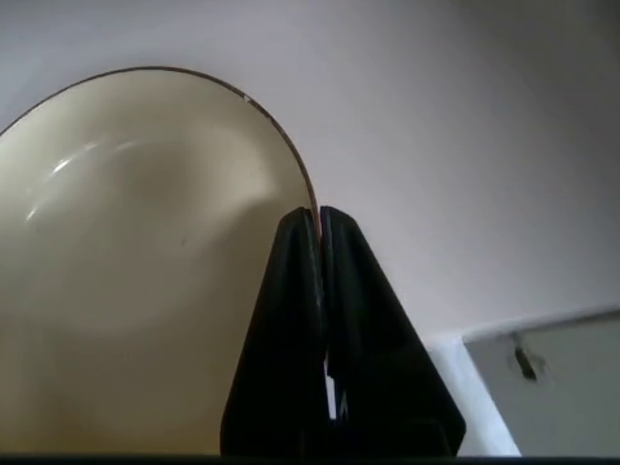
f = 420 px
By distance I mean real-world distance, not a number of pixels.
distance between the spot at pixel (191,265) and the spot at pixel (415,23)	140 millimeters
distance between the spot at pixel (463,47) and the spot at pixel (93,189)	163 millimeters
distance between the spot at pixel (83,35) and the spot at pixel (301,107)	109 millimeters
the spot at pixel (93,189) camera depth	162 millimeters
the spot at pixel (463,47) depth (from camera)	181 millimeters
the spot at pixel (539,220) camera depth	159 millimeters
